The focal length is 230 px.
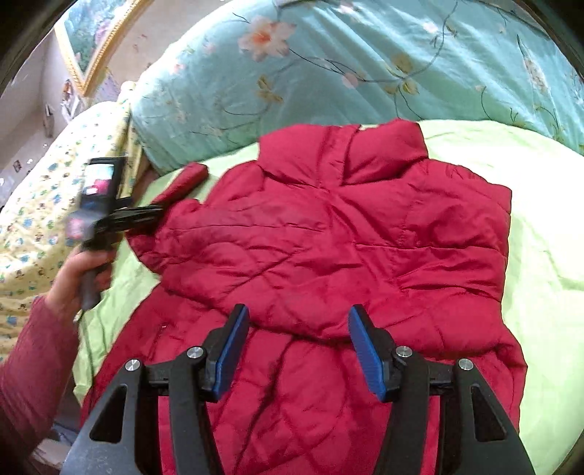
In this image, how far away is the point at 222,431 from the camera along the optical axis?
0.15 m

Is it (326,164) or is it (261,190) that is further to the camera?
(261,190)

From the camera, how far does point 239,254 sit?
0.24m

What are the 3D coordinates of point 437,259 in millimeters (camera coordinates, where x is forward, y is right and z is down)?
(171, 124, 8)

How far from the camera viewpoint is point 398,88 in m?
0.29

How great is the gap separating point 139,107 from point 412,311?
82.0cm

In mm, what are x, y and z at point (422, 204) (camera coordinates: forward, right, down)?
(179, 115, -41)

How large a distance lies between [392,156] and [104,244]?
1.293 ft

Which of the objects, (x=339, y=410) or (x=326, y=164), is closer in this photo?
(x=339, y=410)

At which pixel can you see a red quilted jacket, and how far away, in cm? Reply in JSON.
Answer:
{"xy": [347, 238], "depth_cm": 22.3}

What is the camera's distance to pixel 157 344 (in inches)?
9.07

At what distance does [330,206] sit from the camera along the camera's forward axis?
24.8 cm

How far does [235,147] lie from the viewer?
50.7 cm

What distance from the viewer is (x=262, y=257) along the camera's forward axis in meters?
0.23

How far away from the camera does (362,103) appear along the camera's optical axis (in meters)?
0.34

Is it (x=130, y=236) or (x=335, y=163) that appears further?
(x=130, y=236)

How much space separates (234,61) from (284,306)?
0.46m

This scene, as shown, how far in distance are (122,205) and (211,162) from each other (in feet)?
1.12
